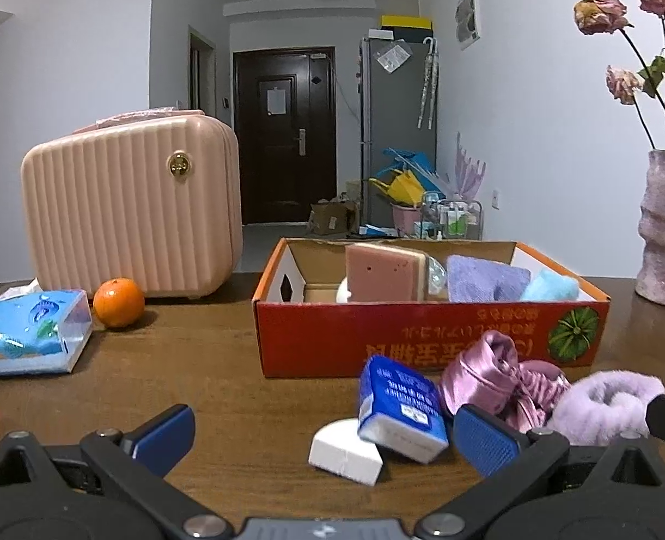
### Please give distance of the spot at pixel x=245, y=330 from the spot at pixel x=240, y=110.
a: 650.8 cm
b: 455.9 cm
b

### please estimate depth for the spot at pixel x=240, y=110
a: 234.0 cm
b: 443.8 cm
b

### What's the depth to the spot at pixel x=96, y=228?
a: 45.9 cm
b: 22.4 cm
c: 32.1 cm
d: 15.7 cm
a

### Of the spot at pixel x=439, y=482 and the spot at pixel x=187, y=258, which one is farther from the camera?
a: the spot at pixel x=187, y=258
b: the spot at pixel x=439, y=482
a

### Estimate how far from the lens the spot at pixel x=345, y=194 is.
a: 1492.9 cm
b: 2660.6 cm
c: 470.0 cm
d: 837.7 cm
c

